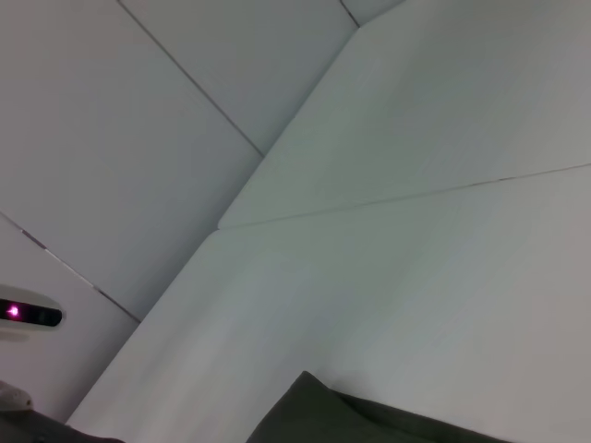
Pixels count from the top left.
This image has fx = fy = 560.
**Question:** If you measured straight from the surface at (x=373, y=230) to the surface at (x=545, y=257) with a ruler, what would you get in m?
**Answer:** About 0.231 m apart.

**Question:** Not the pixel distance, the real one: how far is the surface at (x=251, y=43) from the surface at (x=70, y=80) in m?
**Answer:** Looks like 0.371 m.

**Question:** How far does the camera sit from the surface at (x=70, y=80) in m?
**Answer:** It's about 0.951 m away.

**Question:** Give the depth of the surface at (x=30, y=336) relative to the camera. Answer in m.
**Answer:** Depth: 0.909 m.

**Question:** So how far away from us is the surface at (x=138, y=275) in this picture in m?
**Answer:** 1.014 m.

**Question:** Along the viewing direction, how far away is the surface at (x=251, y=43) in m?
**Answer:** It's roughly 1.150 m from the lens.

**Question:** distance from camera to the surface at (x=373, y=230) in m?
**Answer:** Its depth is about 0.639 m.

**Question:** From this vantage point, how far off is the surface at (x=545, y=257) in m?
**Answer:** It's 0.435 m away.

